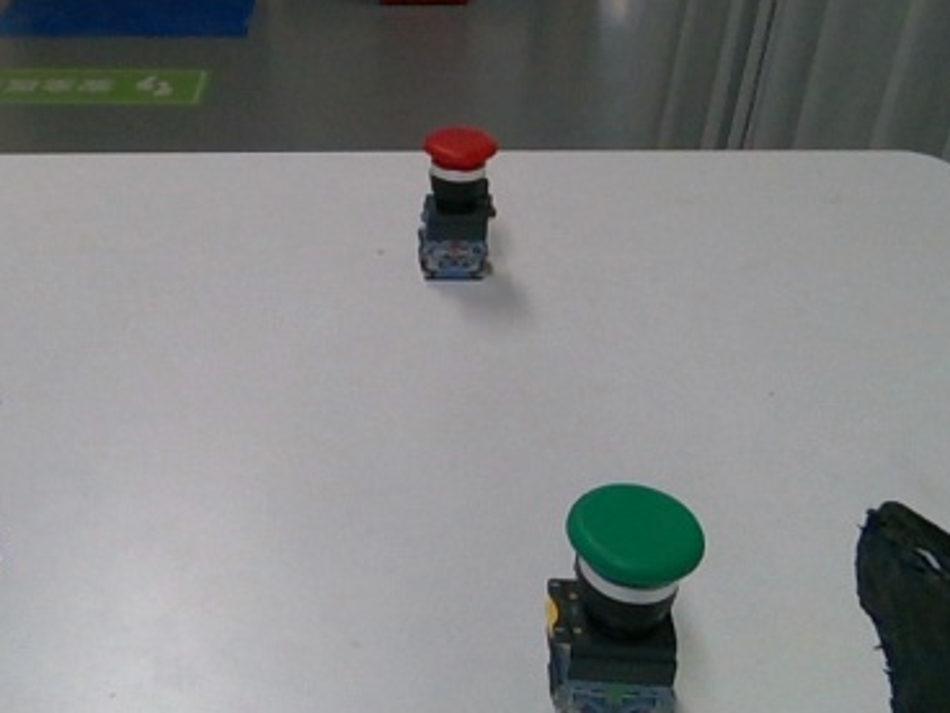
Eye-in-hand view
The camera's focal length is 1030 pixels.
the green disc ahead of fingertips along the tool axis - 0.128 m
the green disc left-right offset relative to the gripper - right: 0.074 m
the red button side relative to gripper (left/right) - right
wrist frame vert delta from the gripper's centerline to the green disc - down: 0.120 m
